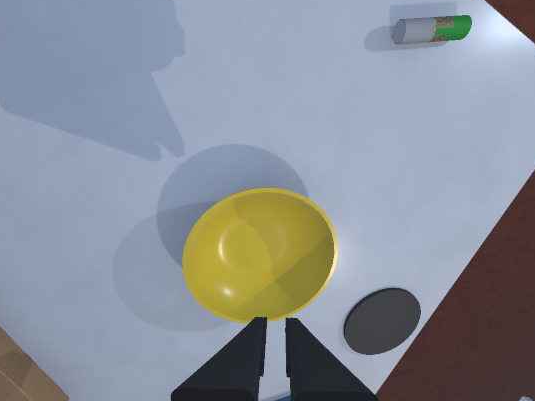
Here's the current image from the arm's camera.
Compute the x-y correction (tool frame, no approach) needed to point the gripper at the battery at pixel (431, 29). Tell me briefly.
Adjust 10.2 cm right and 15.7 cm up.
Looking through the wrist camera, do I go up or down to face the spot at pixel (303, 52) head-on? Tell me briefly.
Up, in its own frame.
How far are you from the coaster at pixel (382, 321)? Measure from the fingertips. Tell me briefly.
Something like 19.5 cm.
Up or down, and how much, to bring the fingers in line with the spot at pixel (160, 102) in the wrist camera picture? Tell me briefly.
Shift 11.0 cm up to line up.
